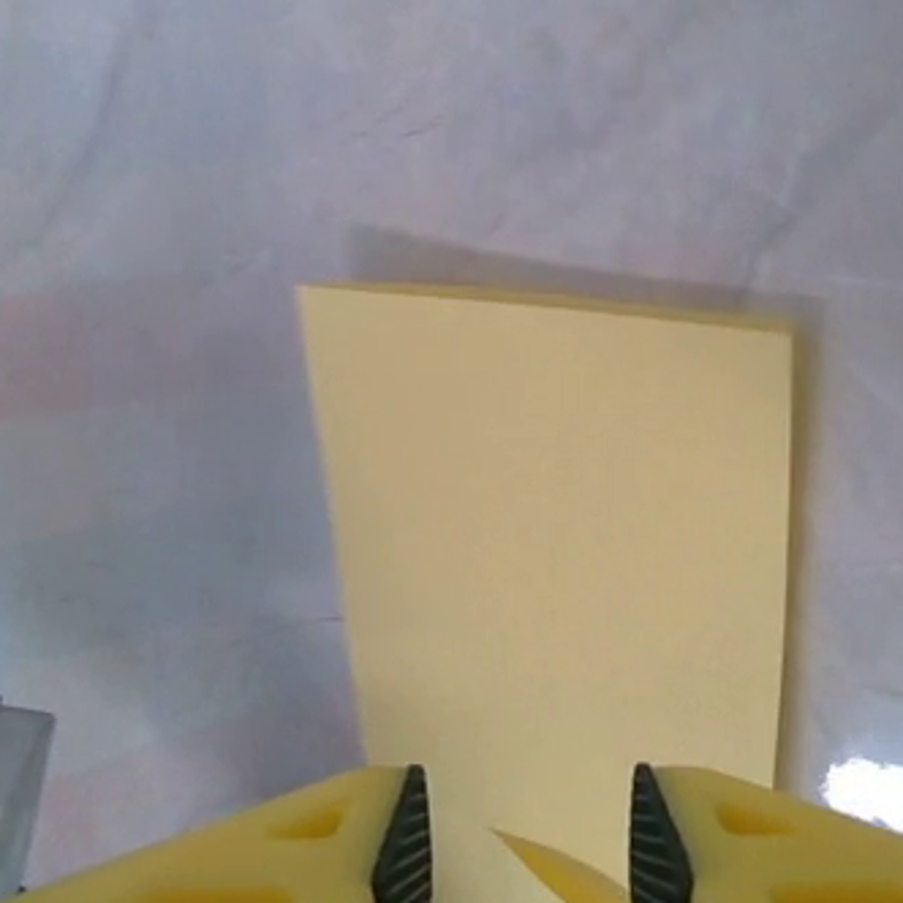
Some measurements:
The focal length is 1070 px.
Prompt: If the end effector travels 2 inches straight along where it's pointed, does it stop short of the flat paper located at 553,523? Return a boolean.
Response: true

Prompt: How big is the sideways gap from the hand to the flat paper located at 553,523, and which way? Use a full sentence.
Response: The TCP must translate sideways to align with the flat paper located at 553,523, by 0.2 inches to the right.

